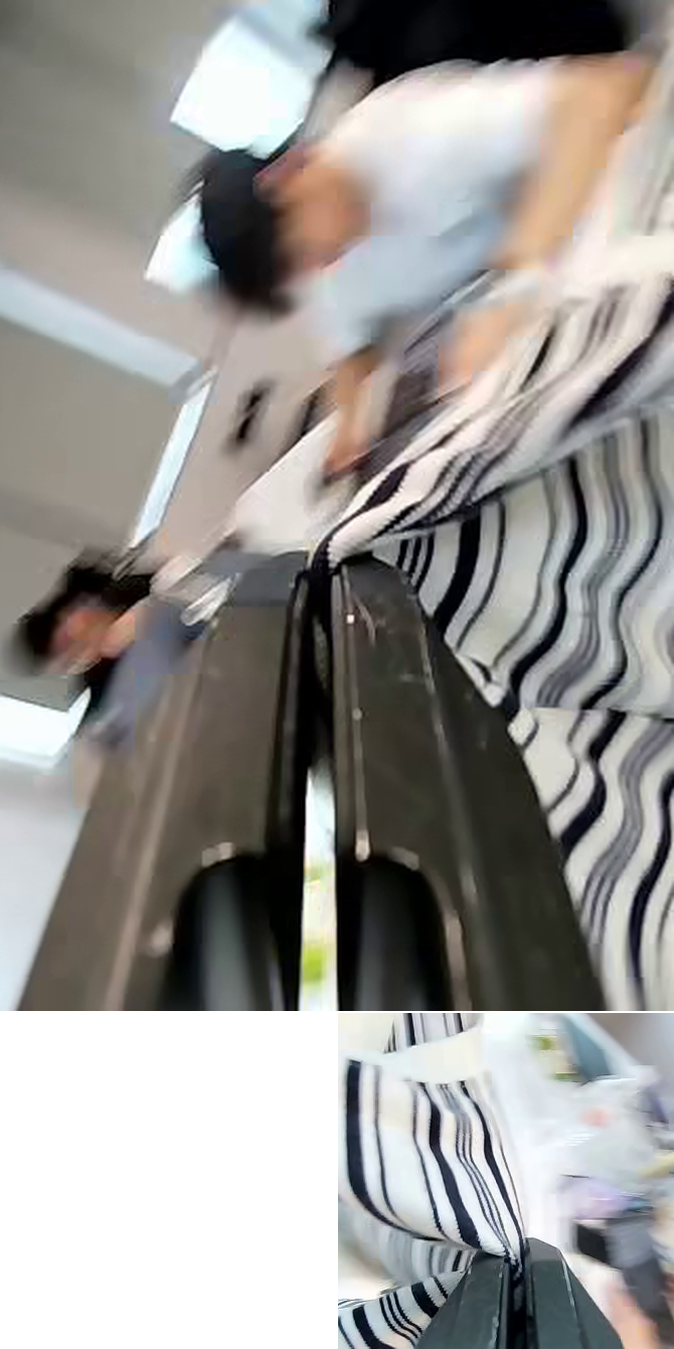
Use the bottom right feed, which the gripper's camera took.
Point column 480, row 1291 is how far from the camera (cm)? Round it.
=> That's 7 cm.
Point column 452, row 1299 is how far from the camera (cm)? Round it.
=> That's 7 cm.
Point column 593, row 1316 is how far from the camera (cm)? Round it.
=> That's 6 cm.
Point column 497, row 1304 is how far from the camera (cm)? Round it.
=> That's 6 cm.
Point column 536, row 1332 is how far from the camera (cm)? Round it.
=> That's 6 cm.
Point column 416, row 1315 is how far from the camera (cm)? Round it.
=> That's 9 cm.
